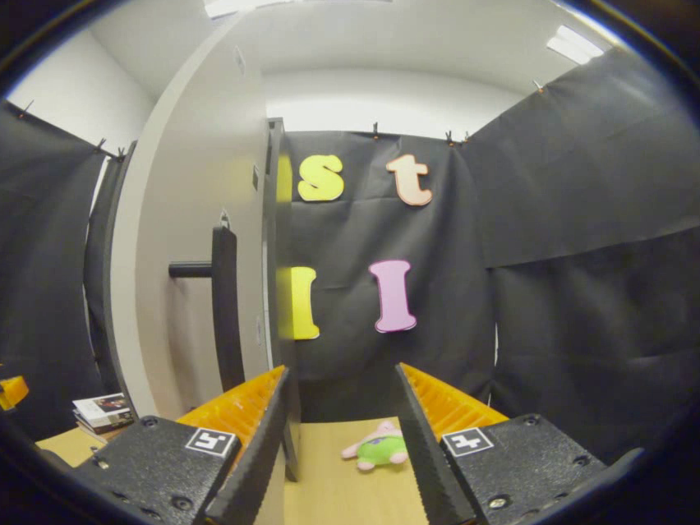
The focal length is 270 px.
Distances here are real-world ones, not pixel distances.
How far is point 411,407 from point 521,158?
1033mm

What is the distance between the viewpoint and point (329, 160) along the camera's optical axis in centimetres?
108.8

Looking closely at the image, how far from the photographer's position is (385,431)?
23.96 inches

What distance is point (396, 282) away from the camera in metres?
0.974

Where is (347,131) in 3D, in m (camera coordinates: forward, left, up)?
(1.130, 0.003, 0.716)

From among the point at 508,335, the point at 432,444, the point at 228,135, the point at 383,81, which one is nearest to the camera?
the point at 432,444

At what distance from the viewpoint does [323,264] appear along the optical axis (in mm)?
1004

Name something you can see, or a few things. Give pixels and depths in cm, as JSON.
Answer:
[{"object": "pink-and-green soft toy", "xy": [379, 449], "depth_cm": 52.7}]

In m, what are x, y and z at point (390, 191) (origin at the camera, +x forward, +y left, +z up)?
(1.058, -0.172, 0.335)

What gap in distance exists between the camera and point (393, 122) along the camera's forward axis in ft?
3.773

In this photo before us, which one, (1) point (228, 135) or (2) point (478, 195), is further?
(2) point (478, 195)

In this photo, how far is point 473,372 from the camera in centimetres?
93.1

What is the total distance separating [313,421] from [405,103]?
1.793 metres

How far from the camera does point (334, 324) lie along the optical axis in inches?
37.72

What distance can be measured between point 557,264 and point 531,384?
0.527 metres

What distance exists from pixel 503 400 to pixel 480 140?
1281mm

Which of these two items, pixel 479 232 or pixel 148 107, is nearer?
pixel 479 232

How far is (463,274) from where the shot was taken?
3.228 ft
